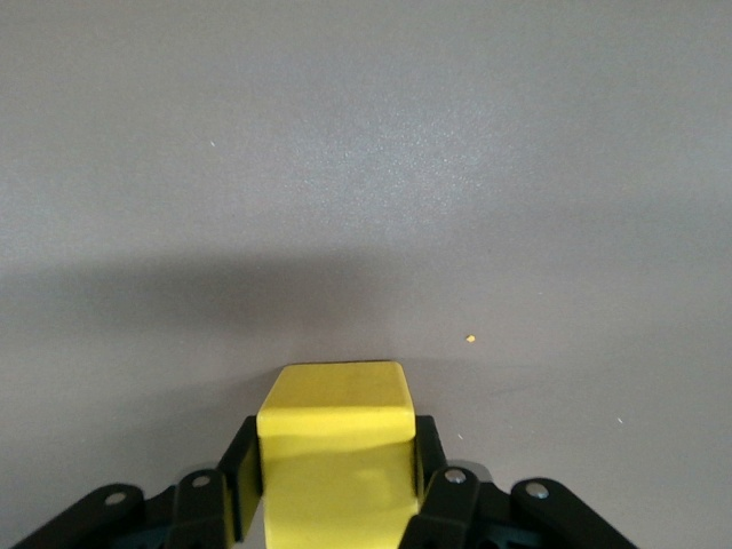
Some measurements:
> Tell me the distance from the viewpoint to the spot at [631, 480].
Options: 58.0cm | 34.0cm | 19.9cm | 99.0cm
19.9cm
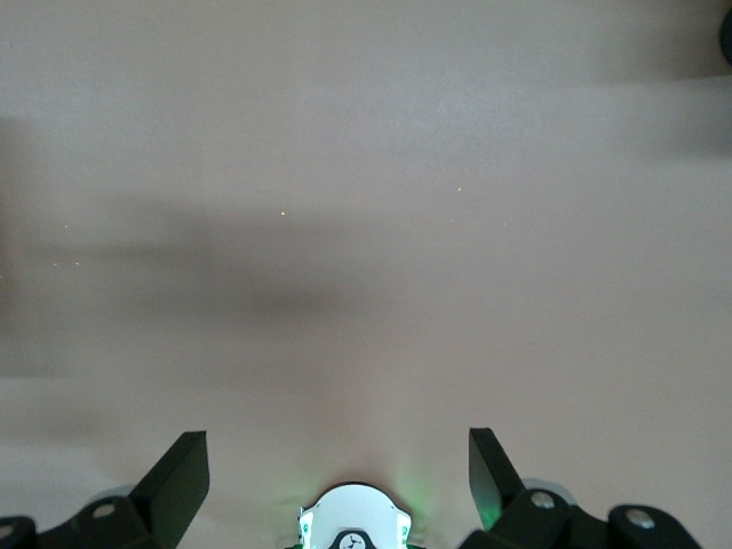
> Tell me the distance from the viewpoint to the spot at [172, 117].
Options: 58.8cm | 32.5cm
58.8cm
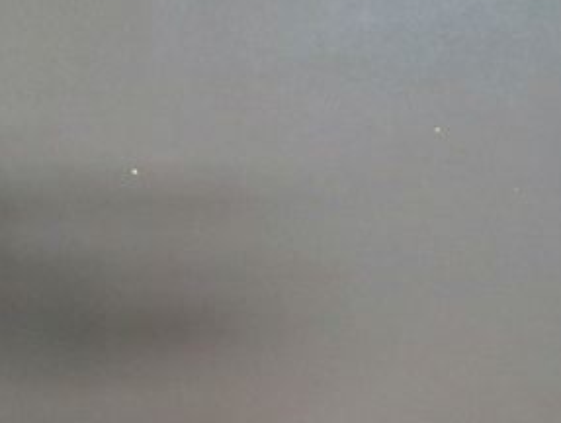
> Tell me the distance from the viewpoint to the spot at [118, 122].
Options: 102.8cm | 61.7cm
61.7cm
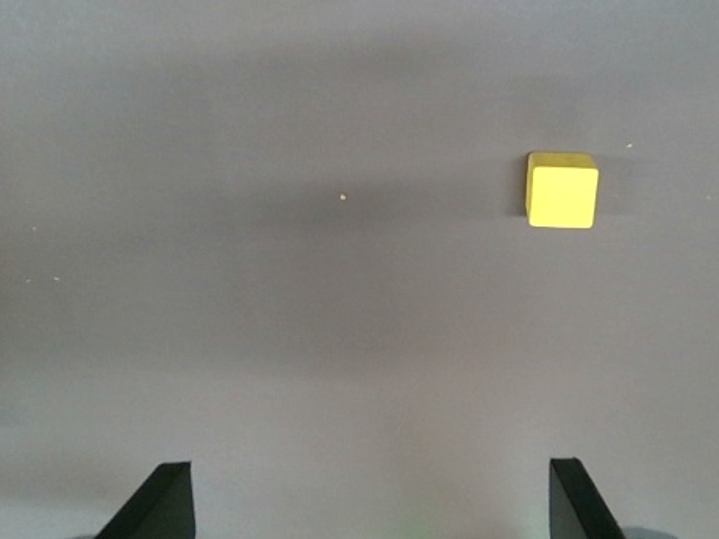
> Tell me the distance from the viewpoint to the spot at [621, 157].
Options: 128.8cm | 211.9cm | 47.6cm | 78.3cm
47.6cm
